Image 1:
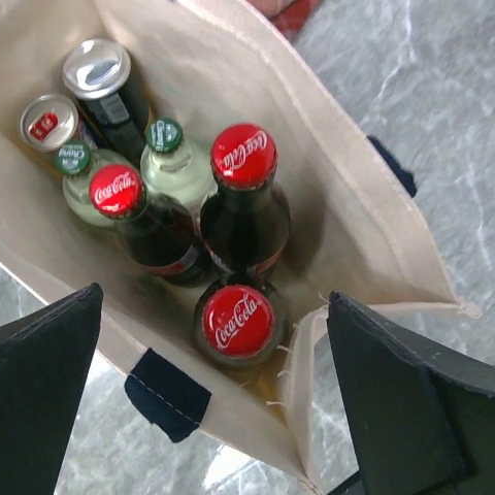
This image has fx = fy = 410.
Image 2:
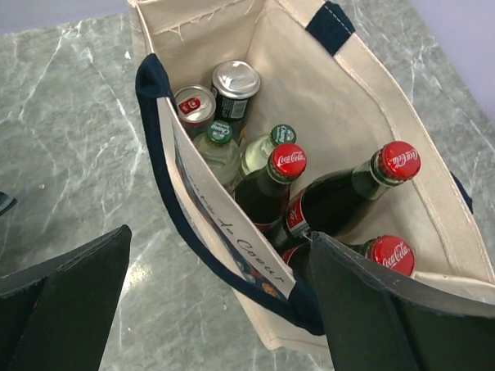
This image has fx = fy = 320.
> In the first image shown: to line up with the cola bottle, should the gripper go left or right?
Left.
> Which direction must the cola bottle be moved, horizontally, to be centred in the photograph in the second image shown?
Left.
